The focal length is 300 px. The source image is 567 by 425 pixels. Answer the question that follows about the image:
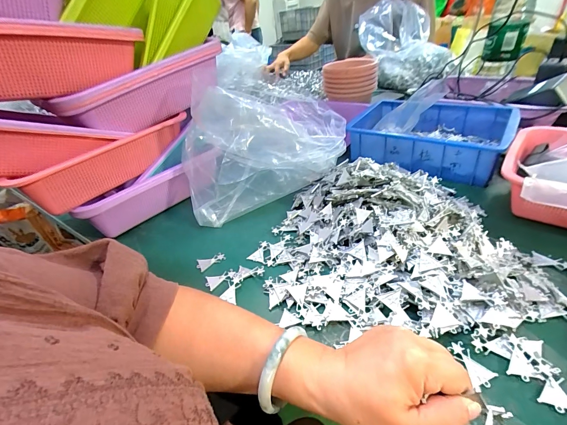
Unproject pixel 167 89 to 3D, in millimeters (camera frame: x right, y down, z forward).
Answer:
(-199, -210, 512)

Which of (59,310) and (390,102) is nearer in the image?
(59,310)

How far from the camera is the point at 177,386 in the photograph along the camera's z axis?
0.594ft

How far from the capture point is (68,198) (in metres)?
0.462

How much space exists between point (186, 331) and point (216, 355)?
3.4 centimetres

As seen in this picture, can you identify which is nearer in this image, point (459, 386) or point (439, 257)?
point (459, 386)

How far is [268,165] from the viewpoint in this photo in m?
0.550

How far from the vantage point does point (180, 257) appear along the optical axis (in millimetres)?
496

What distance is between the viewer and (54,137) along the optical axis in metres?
0.409

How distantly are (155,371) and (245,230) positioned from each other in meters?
0.364

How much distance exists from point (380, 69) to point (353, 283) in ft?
3.227

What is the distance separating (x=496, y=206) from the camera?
19.73 inches

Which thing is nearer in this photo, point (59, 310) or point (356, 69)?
point (59, 310)

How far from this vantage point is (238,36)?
1.359m

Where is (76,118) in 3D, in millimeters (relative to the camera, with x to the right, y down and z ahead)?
(-295, -134, 427)

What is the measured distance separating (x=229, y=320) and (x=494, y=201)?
49.1 centimetres

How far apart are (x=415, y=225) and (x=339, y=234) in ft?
0.371

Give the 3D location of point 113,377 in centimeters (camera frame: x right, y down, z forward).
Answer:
(-8.9, 8.6, 15.6)

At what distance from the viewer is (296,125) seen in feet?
1.750

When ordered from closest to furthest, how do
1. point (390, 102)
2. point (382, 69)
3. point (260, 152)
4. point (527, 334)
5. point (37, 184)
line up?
1. point (527, 334)
2. point (37, 184)
3. point (260, 152)
4. point (390, 102)
5. point (382, 69)

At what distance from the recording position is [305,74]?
4.565ft

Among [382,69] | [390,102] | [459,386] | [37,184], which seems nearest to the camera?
[459,386]

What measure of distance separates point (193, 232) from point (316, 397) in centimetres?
39.3
